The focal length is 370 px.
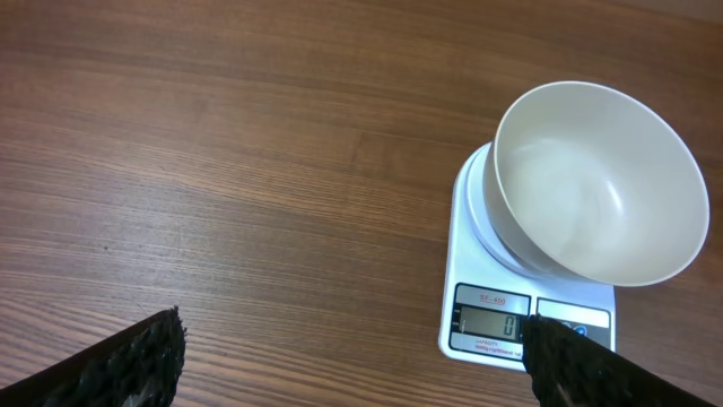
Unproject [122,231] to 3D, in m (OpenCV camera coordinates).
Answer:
(-0.214, 0.024, 0.324)

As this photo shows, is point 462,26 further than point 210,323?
Yes

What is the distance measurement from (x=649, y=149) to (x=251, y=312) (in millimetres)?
364

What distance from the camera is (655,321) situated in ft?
1.123

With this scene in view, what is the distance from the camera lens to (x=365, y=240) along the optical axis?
34.3 centimetres

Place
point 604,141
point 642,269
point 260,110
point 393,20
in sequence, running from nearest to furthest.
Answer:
point 642,269 < point 604,141 < point 260,110 < point 393,20

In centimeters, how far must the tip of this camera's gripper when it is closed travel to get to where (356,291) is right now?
23.4

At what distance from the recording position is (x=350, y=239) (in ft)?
1.122

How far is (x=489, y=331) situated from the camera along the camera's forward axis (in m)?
0.307

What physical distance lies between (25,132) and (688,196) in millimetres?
584

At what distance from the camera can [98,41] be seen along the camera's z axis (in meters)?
0.395

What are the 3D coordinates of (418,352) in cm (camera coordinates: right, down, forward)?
(4.8, 12.6, 31.2)

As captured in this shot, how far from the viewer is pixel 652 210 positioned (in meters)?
0.304

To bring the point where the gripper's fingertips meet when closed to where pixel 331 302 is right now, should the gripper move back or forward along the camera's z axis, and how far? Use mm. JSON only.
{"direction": "forward", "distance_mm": 225}

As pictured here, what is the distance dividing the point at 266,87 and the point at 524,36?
32.7cm

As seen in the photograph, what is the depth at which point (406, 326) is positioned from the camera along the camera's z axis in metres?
0.319

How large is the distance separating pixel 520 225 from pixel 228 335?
0.799ft

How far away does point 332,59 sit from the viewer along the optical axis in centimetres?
41.6

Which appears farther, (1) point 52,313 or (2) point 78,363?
(1) point 52,313

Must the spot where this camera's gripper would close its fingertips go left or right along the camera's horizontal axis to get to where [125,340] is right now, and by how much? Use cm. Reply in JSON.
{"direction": "left", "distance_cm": 4.8}

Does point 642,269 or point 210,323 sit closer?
point 642,269

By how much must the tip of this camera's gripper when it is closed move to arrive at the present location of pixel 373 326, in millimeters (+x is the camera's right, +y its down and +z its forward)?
(10, 71, 221)

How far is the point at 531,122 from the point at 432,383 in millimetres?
240

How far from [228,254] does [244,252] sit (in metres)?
0.014

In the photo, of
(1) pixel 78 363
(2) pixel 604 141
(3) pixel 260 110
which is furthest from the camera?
(3) pixel 260 110

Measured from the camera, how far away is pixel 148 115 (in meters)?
0.368

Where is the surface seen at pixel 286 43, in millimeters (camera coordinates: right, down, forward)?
(-87, -184, 418)
